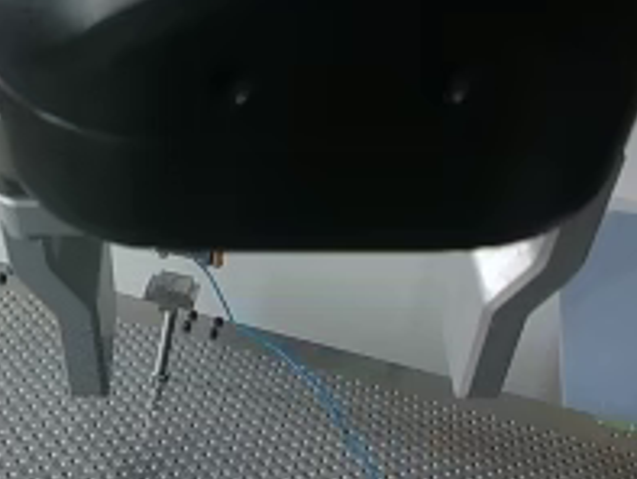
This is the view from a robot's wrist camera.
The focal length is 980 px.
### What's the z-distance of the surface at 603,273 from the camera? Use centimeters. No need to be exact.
Around 140 cm.

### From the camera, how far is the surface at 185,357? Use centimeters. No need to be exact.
98 cm from the camera.

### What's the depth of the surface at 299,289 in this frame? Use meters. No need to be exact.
Around 1.50 m.

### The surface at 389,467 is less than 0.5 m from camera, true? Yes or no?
no

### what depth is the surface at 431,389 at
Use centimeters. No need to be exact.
That's 104 cm.

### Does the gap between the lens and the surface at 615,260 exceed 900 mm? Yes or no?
yes

